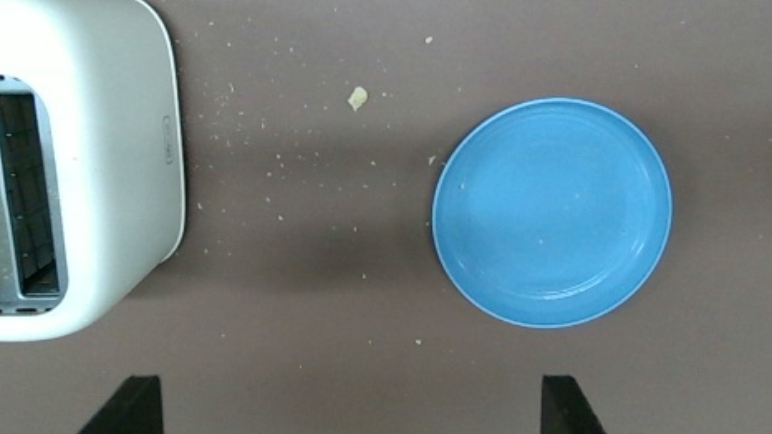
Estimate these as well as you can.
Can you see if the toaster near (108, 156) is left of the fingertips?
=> yes
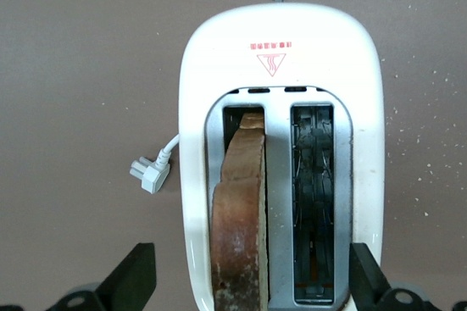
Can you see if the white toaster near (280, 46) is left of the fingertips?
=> no
